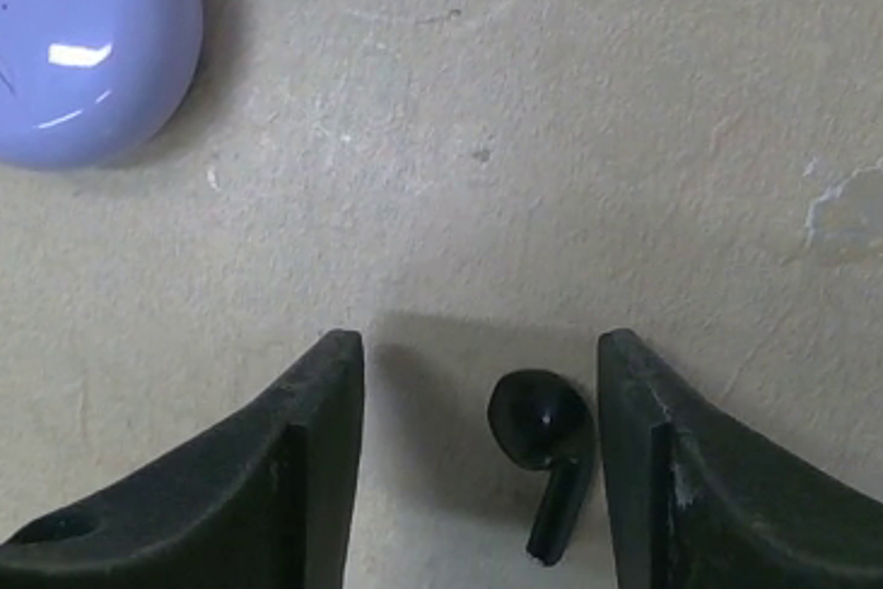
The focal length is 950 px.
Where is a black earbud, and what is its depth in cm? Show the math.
Pixel: (539, 418)
Endpoints: (525, 371), (573, 528)
Apparent size = √((573 - 525)² + (528 - 371)²) = 164 px
Real size ≈ 2.7 cm
Depth = focal length · real size / apparent size = 950 · 2.7 / 164 = 15.6 cm
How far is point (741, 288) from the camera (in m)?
0.15
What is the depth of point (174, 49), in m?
0.14
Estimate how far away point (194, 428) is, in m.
0.17
